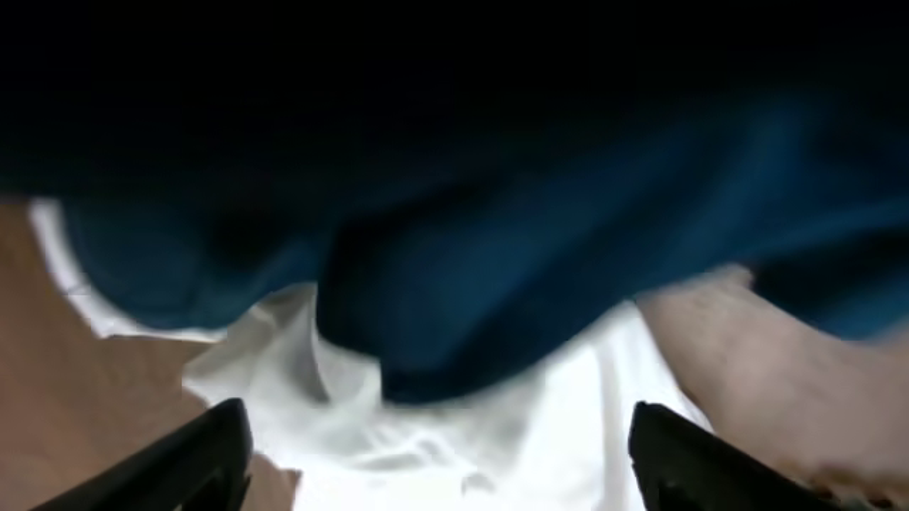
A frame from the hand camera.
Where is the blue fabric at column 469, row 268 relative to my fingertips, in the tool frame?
right: 0.4 cm, up: 3.2 cm, forward: 0.7 cm
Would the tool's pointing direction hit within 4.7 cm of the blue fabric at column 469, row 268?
yes
